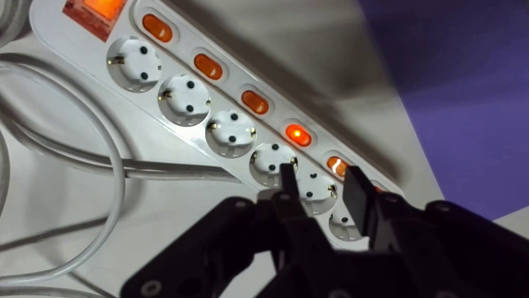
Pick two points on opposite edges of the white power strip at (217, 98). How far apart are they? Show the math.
True size ≈ 7.4 cm
Edges: (187, 142), (242, 63)
Size in pixels = √((242 - 187)² + (142 - 63)²) = 96 px
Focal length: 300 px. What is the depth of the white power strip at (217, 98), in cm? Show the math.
Distance from the camera = focal length · true size / size in pixels = 300 · 7.4 / 96 = 23.1 cm
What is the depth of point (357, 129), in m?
0.270
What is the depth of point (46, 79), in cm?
24.5
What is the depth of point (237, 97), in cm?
22.7
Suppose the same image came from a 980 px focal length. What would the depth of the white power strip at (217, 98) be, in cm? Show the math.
Distance from the camera = focal length · true size / size in pixels = 980 · 7.4 / 96 = 75.5 cm
